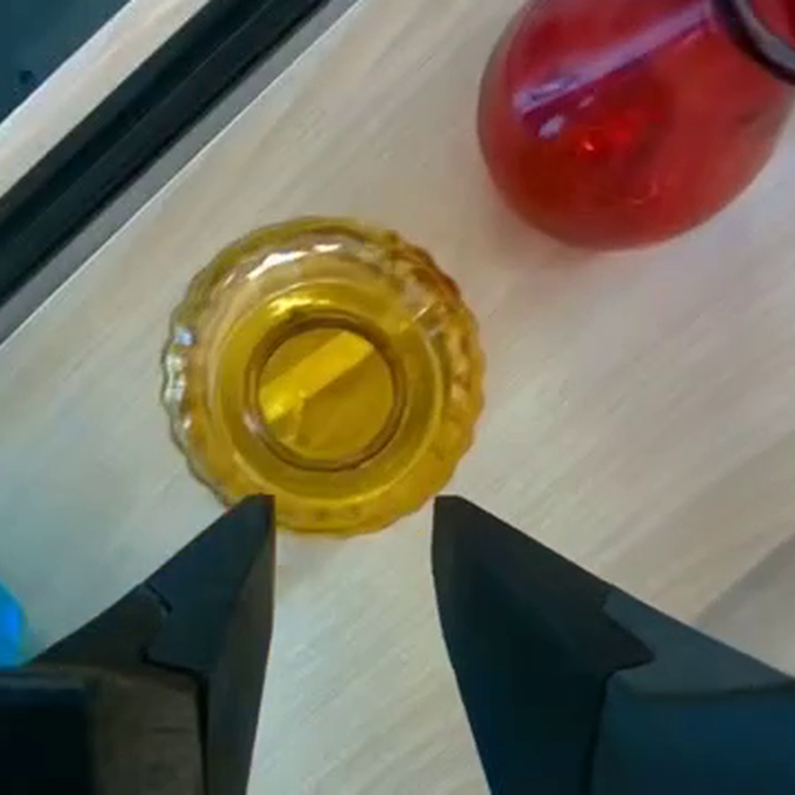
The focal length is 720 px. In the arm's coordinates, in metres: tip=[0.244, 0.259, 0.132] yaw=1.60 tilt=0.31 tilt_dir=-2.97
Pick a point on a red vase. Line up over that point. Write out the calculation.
Red vase: at (639, 89)
Spot straight below the gripper: (360, 508)
Gap right in the picture ≈ 0.056 m
Gap up in the picture ≈ 0.080 m
Picture right, in the arm's axes = (cos(yaw), sin(yaw)) = (cos(1.60), sin(1.60)) = (-0.029, 1.000)
Picture up, in the arm's axes = (-sin(yaw), cos(yaw)) = (-1.000, -0.029)
Move = gap right * picture right + gap up * picture up = 0.056 * (-0.029, 1.000) + 0.080 * (-1.000, -0.029) = (-0.082, 0.054) m
Goal = tip + move = (0.244, 0.259) + (-0.082, 0.054) = (0.162, 0.313) m
Length of the move = sqrt((-0.082)^2 + 0.054^2) = 0.098 m
Lined up before the move (within 0.02 m)? 0.098 >= 0.02, so no
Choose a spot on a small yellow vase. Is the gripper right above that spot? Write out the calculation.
Small yellow vase: at (325, 363)
Spot straight below the gripper: (360, 508)
Gap right in the picture ≈ -0.006 m
Gap up in the picture ≈ 0.026 m
Picture right, in the arm's axes = (cos(yaw), sin(yaw)) = (cos(1.60), sin(1.60)) = (-0.029, 1.000)
Picture up, in the arm's axes = (-sin(yaw), cos(yaw)) = (-1.000, -0.029)
Move = gap right * picture right + gap up * picture up = -0.006 * (-0.029, 1.000) + 0.026 * (-1.000, -0.029) = (-0.026, -0.007) m
Goal = tip + move = (0.244, 0.259) + (-0.026, -0.007) = (0.218, 0.252) m
Length of the move = sqrt((-0.026)^2 + (-0.007)^2) = 0.027 m
Lined up (within 0.02 m)? 0.027 >= 0.02, so no
